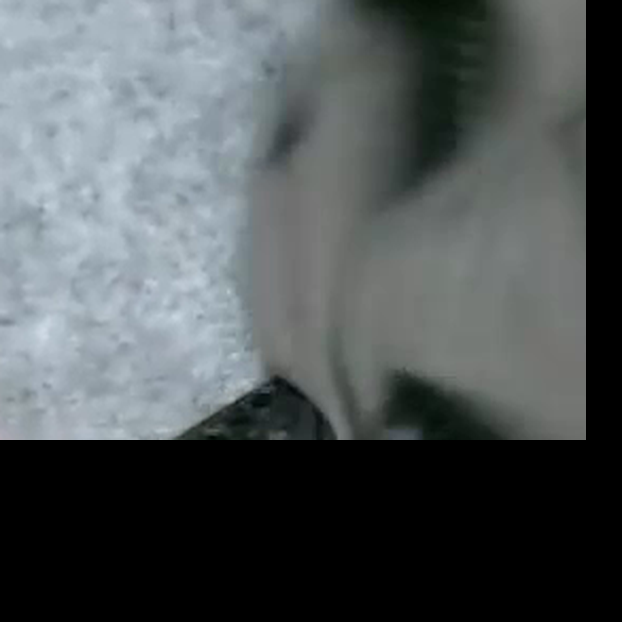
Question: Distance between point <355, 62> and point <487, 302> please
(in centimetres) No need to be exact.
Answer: 3 centimetres.

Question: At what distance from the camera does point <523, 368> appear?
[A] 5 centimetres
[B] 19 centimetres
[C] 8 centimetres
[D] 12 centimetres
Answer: [D] 12 centimetres

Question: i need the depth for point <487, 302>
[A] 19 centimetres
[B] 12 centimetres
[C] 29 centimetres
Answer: [B] 12 centimetres

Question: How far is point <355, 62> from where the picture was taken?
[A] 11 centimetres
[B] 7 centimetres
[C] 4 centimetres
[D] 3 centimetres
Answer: [A] 11 centimetres

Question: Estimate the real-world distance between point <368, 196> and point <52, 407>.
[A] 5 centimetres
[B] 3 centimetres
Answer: [A] 5 centimetres

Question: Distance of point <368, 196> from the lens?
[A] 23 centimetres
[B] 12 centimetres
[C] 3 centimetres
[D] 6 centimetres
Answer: [B] 12 centimetres

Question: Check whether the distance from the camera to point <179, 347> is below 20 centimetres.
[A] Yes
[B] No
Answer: [A] Yes

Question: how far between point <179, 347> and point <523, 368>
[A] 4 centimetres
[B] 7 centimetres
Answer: [A] 4 centimetres

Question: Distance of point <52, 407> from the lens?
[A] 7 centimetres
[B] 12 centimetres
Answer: [B] 12 centimetres

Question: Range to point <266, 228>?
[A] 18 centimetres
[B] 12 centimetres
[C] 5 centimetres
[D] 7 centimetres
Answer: [B] 12 centimetres

